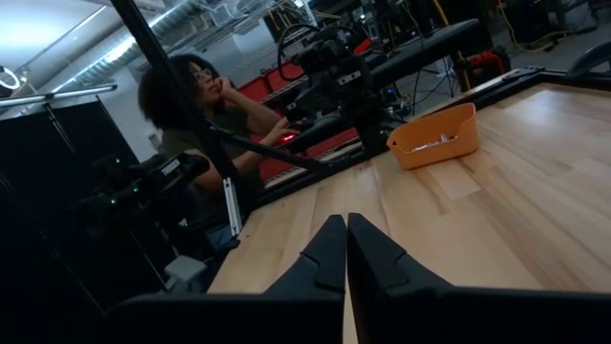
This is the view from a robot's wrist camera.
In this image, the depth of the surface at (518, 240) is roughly 0.314 metres.
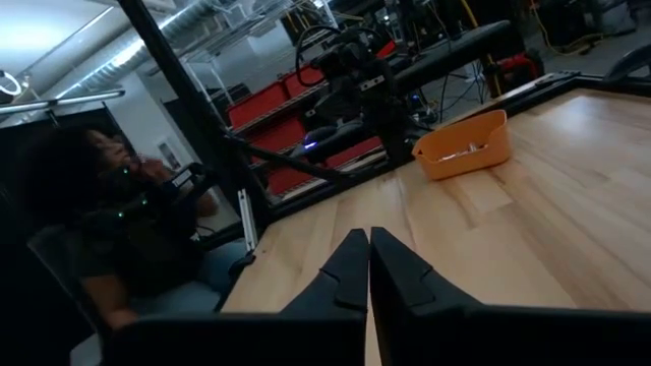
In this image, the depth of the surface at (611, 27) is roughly 3.481 metres.
